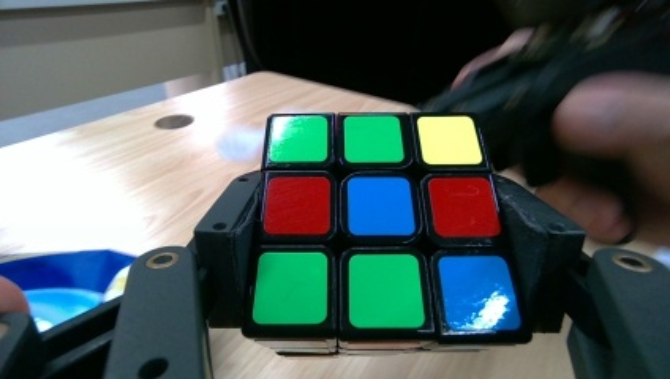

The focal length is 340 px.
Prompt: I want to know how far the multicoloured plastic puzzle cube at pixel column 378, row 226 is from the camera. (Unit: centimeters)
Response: 8.2 centimeters from the camera.

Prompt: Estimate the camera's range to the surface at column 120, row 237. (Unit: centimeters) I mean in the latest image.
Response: Looks like 26.6 centimeters.

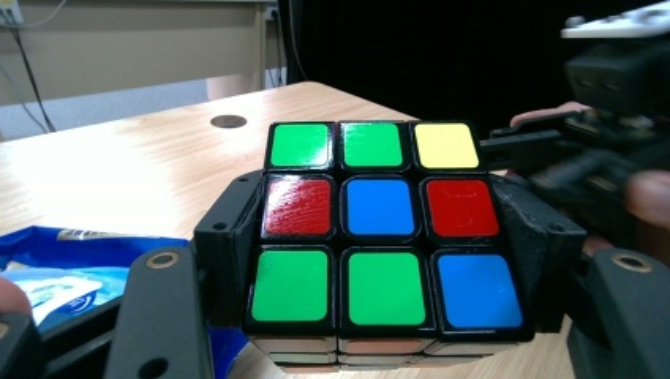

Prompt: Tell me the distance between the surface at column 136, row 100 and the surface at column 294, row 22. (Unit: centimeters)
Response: It's about 75.8 centimeters.

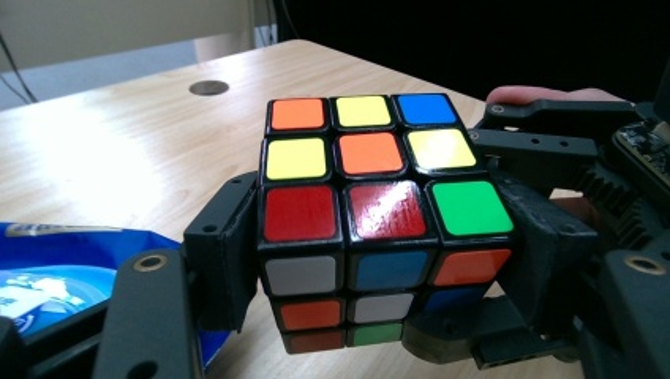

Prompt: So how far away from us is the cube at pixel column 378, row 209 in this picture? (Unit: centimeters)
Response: Somewhere near 7.0 centimeters.

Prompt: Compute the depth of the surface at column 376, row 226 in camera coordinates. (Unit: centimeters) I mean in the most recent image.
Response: About 6.7 centimeters.

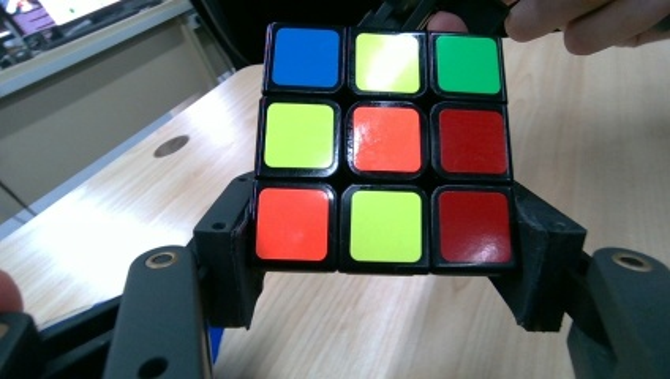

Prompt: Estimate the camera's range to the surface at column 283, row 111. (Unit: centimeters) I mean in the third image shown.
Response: 9.1 centimeters.

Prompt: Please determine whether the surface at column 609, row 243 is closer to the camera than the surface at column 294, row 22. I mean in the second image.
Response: Yes.

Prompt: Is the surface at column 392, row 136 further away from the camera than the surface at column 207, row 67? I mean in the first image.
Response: No.

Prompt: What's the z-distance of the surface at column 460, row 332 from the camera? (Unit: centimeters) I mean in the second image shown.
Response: Somewhere near 7.0 centimeters.

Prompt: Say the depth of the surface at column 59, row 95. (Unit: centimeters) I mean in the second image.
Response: Maybe 125.2 centimeters.

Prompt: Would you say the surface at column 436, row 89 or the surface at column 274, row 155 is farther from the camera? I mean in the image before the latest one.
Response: The surface at column 436, row 89 is farther.

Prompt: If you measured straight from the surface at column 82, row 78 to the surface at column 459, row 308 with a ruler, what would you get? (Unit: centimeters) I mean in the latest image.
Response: They're about 164.1 centimeters apart.

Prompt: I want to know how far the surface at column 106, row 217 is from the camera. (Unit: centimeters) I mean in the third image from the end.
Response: About 28.5 centimeters.

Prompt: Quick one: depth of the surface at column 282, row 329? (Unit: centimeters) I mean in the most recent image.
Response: Maybe 19.1 centimeters.

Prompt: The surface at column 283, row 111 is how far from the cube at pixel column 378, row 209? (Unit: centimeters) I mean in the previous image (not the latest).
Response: That's roughly 4.0 centimeters.

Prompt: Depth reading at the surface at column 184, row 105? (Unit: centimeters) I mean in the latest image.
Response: 171.6 centimeters or so.

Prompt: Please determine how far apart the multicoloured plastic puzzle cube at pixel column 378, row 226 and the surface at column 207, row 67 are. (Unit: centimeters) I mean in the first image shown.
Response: approx 196.2 centimeters

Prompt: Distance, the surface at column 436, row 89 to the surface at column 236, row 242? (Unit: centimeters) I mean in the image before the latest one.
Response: Best guess: 48.3 centimeters.

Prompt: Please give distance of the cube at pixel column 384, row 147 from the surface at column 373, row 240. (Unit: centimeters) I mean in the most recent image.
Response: approx 2.2 centimeters

